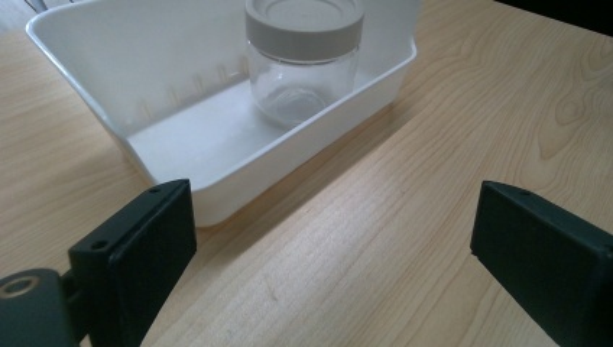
Where in the image do you see the white rectangular tray, and how far from the camera (in cm)?
=> (165,117), 26.0 centimeters
Say the depth of point (372,96). (Unit: cm) Number only.
=> 23.1
